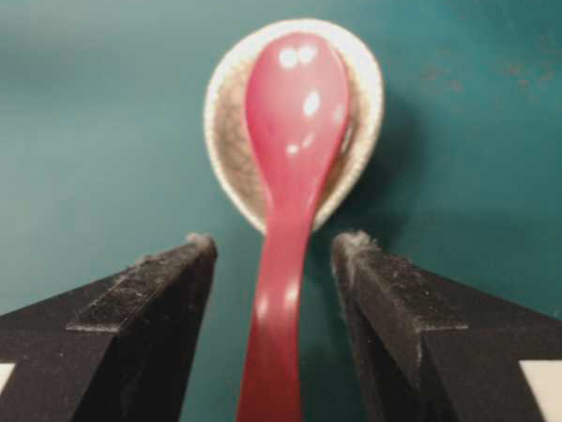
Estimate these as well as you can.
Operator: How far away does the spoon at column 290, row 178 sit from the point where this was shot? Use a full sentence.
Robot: The camera sees the spoon at column 290, row 178 at a depth of 211 mm.
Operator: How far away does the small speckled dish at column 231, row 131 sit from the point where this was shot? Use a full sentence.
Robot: The camera sees the small speckled dish at column 231, row 131 at a depth of 235 mm.
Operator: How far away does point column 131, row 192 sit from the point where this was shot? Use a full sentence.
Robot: The camera sees point column 131, row 192 at a depth of 249 mm.
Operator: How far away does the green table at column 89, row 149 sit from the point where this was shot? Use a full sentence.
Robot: The camera sees the green table at column 89, row 149 at a depth of 264 mm.
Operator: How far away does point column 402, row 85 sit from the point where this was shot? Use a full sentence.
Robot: The camera sees point column 402, row 85 at a depth of 252 mm.
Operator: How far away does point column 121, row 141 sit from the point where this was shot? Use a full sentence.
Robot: The camera sees point column 121, row 141 at a depth of 263 mm.
